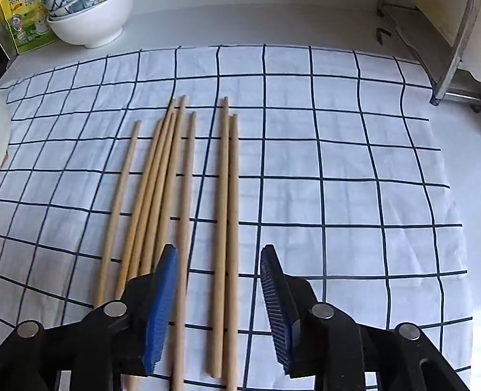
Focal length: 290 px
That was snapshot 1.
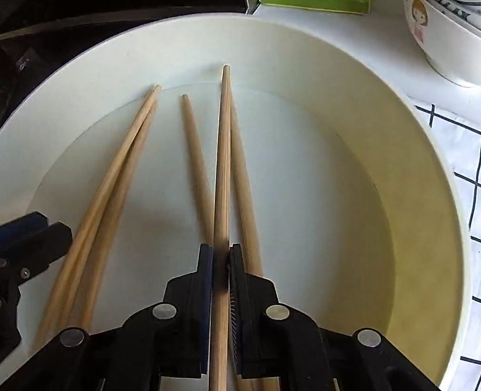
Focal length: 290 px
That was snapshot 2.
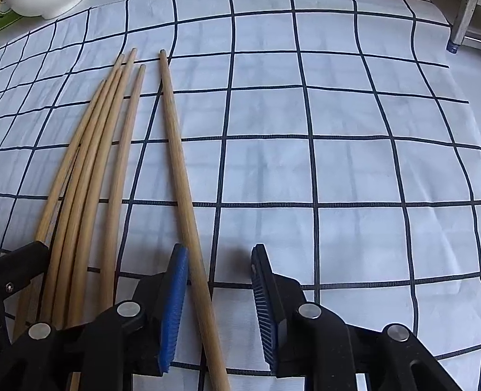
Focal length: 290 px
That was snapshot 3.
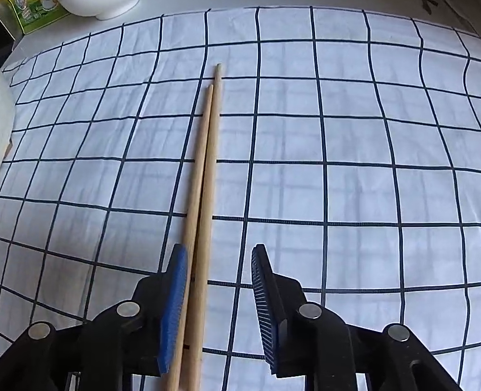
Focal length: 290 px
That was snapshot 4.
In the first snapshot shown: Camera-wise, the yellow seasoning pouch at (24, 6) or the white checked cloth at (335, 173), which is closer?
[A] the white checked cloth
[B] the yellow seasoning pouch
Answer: A
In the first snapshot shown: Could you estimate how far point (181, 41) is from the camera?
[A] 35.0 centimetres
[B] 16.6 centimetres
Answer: A
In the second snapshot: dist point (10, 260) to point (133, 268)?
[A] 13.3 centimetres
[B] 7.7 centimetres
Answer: B
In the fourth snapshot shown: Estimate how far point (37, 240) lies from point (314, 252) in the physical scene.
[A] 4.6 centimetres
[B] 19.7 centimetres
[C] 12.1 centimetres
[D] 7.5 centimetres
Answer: B
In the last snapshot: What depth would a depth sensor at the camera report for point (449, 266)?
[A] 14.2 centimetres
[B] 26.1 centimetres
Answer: A
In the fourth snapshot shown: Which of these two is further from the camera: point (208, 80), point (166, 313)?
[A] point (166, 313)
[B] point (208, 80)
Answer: B
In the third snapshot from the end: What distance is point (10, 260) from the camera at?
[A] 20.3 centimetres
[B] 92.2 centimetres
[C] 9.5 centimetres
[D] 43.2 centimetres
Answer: C
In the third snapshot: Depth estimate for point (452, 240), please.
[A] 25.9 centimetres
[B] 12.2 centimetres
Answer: B
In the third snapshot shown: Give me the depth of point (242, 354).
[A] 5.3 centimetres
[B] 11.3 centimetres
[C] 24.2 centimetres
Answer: B
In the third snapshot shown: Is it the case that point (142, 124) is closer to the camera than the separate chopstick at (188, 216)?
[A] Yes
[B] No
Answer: B
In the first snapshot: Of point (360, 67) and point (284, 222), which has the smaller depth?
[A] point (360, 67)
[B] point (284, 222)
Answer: B
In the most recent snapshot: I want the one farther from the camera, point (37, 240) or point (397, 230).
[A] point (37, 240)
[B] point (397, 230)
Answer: A
